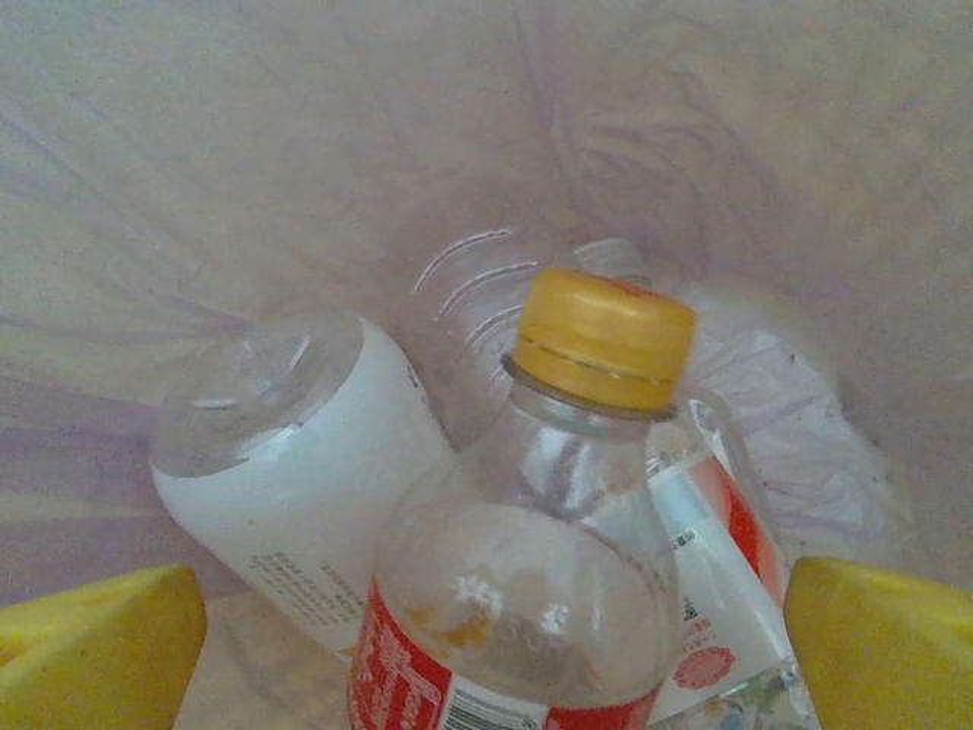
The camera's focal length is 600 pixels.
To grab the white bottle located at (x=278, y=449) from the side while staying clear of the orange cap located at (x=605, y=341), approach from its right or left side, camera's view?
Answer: left
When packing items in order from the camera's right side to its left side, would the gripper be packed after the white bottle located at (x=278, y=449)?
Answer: no
